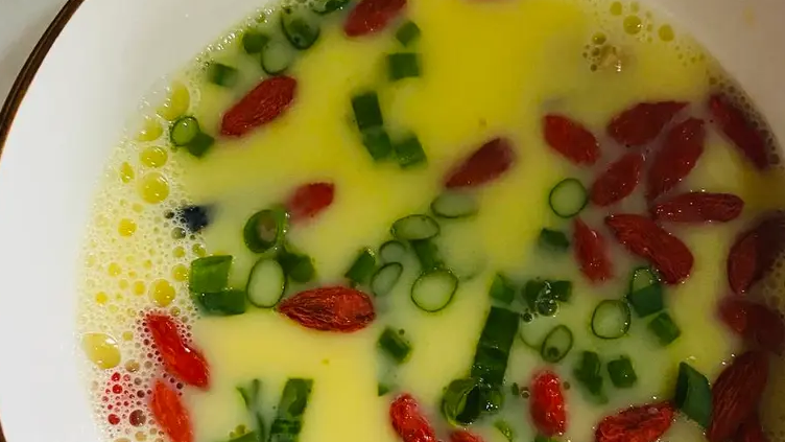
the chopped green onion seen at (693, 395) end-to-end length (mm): 10
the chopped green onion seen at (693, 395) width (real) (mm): 5
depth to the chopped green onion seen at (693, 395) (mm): 229
